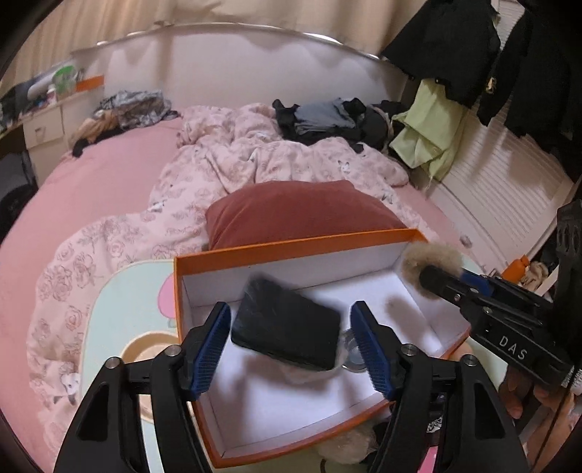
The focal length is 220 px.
Find the real distance, not the image one, between the spot at column 293, row 241 and the spot at column 191, row 245. Give it in millimetres. Leave out the unit. 209
Tell me the distance from the viewpoint to the spot at column 237, row 183. Give it in millimetres. Leave out the unit. 487
quick q: the spot at column 417, row 215 farther from cam than the spot at column 293, row 241? yep
What depth would a depth sensor at the camera report for the spot at column 191, row 245, in millimetres? Leave out the unit. 311
